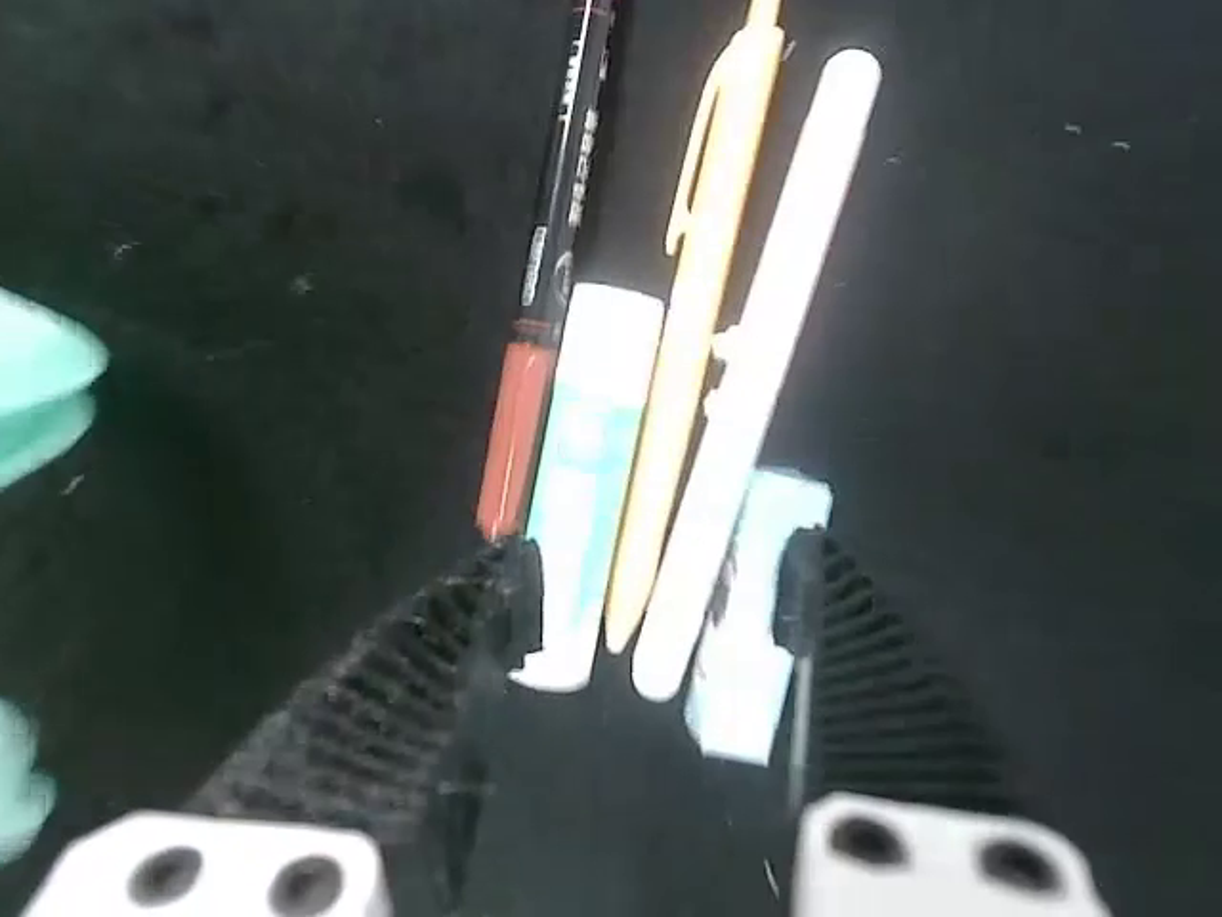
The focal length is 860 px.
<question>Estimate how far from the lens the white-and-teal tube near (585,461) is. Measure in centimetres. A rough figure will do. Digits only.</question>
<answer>18</answer>
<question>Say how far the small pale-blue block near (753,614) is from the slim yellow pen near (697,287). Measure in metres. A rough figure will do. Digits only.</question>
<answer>0.07</answer>
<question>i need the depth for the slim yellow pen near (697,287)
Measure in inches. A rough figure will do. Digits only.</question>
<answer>7</answer>
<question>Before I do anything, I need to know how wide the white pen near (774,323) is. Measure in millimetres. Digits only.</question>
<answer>13</answer>
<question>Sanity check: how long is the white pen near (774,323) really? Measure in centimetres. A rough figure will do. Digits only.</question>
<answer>15</answer>
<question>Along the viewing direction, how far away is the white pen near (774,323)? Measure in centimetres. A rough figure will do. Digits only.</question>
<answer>19</answer>
